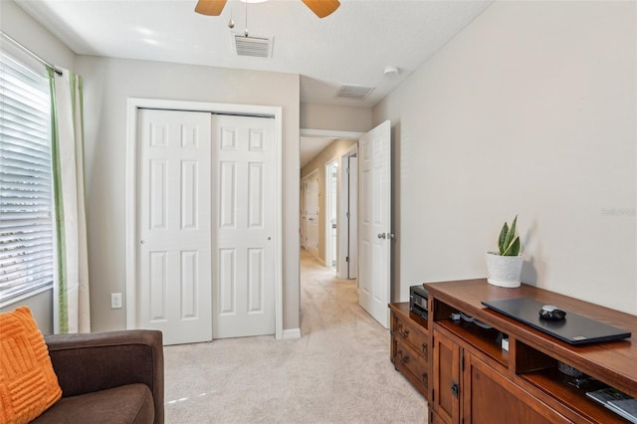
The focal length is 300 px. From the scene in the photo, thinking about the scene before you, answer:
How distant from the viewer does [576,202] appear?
1.31m

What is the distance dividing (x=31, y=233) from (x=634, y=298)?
3.12 meters

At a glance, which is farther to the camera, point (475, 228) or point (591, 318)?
point (475, 228)

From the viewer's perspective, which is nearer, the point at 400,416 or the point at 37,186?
the point at 400,416

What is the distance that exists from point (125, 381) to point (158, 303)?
4.64ft

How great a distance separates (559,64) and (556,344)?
4.16ft

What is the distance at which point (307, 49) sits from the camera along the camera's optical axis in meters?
2.27

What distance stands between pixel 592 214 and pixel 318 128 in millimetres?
2651

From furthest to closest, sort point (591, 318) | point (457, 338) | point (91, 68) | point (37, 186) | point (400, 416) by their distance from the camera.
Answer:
1. point (91, 68)
2. point (37, 186)
3. point (400, 416)
4. point (457, 338)
5. point (591, 318)

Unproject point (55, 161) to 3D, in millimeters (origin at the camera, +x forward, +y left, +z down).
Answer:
(2055, 1807, -345)

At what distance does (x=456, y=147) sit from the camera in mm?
2109

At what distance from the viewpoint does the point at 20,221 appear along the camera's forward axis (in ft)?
6.00

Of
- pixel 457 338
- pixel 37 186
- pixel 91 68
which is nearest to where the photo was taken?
pixel 457 338

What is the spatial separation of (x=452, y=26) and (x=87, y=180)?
295 cm

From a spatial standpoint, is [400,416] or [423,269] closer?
[400,416]

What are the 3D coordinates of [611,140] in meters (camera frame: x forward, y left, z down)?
(1.18, -1.16, -0.28)

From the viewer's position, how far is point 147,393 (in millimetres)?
1190

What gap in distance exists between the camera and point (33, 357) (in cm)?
107

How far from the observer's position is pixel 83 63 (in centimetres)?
241

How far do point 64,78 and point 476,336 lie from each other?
3.00m

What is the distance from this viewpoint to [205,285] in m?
2.60

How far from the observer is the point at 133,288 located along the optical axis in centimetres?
247

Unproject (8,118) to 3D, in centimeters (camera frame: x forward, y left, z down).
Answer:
(174, 180, -54)
